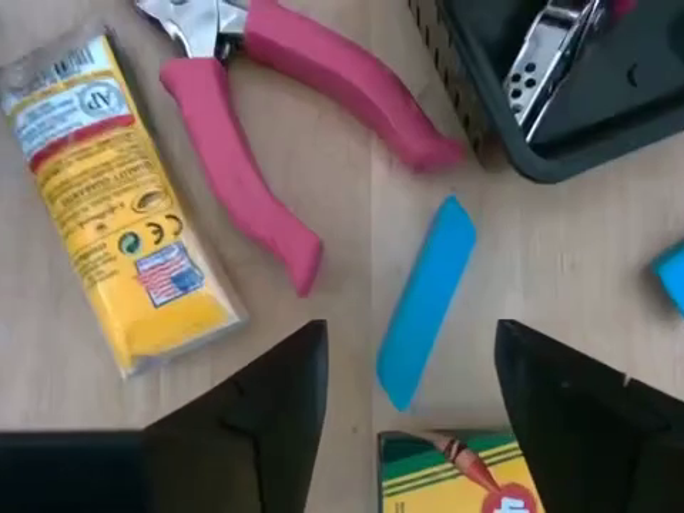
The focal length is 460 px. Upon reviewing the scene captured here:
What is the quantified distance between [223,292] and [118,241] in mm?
30

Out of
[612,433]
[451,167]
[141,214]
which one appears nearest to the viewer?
[612,433]

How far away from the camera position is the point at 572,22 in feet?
0.397

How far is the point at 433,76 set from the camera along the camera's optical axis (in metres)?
0.148

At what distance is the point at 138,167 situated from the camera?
12.8cm

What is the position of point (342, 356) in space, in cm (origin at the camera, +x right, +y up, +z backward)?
(0.0, -3.0, -13.9)

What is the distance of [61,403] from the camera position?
0.140 metres

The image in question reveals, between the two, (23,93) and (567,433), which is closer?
(567,433)

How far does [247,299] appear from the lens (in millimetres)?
142

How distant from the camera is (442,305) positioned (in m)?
0.137

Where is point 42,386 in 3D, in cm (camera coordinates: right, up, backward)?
(-8.8, -3.8, -14.0)

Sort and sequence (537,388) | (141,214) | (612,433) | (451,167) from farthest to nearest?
(451,167) > (141,214) > (537,388) > (612,433)

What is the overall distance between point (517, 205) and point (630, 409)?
3.59 inches

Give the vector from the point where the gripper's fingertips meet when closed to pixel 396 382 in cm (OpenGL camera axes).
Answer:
(-0.1, -1.8, -2.7)

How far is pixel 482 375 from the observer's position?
138 mm

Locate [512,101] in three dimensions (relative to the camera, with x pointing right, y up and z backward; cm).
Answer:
(4.6, 4.2, -12.2)

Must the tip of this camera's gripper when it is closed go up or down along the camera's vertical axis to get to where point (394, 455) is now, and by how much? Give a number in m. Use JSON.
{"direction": "down", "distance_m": 0.035}

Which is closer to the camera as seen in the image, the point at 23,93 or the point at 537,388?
the point at 537,388

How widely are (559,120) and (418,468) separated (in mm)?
113

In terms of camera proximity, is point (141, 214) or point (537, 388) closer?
point (537, 388)

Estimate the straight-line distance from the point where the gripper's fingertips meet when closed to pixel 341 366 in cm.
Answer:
3.8

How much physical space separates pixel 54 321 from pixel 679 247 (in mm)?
191

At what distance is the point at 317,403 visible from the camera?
0.297 feet

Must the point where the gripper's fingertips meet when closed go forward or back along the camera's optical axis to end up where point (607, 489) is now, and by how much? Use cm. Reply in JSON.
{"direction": "back", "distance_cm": 4.6}

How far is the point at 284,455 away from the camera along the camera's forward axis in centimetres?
7.1

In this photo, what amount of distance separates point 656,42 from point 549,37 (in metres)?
0.055

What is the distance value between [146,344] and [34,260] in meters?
0.052
